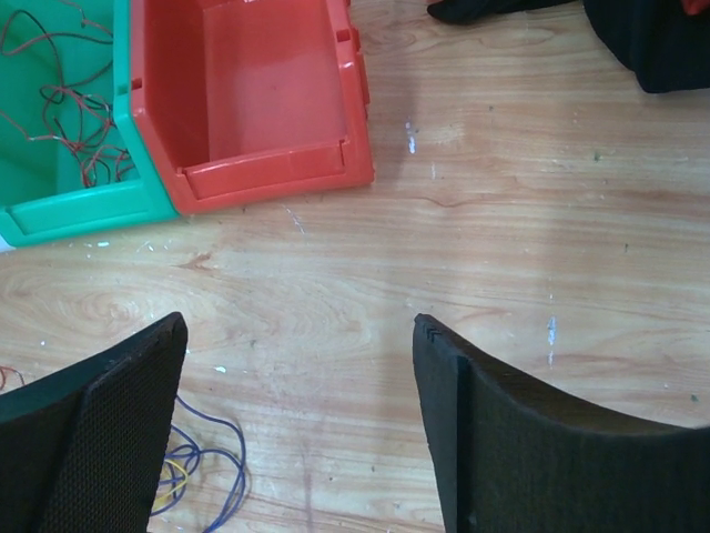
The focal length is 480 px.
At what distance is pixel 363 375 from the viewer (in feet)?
0.903

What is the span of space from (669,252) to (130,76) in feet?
1.002

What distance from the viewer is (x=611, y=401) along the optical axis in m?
0.255

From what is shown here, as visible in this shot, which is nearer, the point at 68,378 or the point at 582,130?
the point at 68,378

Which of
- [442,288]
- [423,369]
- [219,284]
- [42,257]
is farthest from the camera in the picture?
[42,257]

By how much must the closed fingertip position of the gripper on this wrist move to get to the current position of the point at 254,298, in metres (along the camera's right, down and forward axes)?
(-0.046, 0.001, 0.146)

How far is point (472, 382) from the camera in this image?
0.093 meters

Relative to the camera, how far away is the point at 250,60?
12.98 inches

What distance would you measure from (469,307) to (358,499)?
122 millimetres

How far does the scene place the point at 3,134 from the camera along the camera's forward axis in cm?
29.0

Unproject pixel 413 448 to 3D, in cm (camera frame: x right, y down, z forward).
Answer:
(3.1, 9.9, 26.3)

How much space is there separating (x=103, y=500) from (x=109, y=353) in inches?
1.23

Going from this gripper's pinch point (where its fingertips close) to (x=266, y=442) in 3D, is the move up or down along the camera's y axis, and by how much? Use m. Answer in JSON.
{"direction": "down", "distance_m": 0.084}

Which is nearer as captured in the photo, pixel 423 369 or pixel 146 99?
pixel 423 369

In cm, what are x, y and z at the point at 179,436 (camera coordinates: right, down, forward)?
(-10.7, 10.4, 28.3)

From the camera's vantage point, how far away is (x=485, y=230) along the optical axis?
28.3cm

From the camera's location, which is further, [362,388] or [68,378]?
[362,388]

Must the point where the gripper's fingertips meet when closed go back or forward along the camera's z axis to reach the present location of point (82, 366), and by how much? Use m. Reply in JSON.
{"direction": "back", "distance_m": 0.053}

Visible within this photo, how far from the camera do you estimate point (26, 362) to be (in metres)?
0.309

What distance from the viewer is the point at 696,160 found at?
274 millimetres

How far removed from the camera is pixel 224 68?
0.331 meters

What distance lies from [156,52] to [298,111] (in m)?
0.094

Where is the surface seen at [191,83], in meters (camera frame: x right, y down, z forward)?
(-0.108, -0.120, 0.305)

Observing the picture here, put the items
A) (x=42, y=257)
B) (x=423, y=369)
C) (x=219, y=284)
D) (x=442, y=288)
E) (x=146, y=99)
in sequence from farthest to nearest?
(x=42, y=257) → (x=219, y=284) → (x=442, y=288) → (x=146, y=99) → (x=423, y=369)

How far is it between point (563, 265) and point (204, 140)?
0.235 m

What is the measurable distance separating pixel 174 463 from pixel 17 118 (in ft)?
0.820

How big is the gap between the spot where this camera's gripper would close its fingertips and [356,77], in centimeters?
14.3
